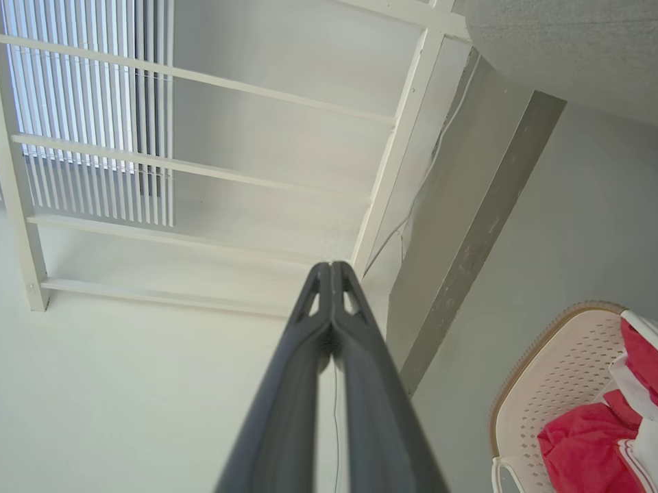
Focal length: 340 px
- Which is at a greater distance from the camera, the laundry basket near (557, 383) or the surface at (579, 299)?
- The surface at (579, 299) is further away.
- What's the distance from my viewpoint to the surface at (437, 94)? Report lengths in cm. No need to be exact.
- 91 centimetres or so.
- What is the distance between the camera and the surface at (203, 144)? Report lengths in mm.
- 969 millimetres from the camera.
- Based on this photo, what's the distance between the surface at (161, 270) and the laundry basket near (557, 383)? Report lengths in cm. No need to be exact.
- Just about 96 centimetres.
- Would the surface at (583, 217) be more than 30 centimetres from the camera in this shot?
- Yes
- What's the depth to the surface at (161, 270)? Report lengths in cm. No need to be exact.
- The depth is 97 centimetres.
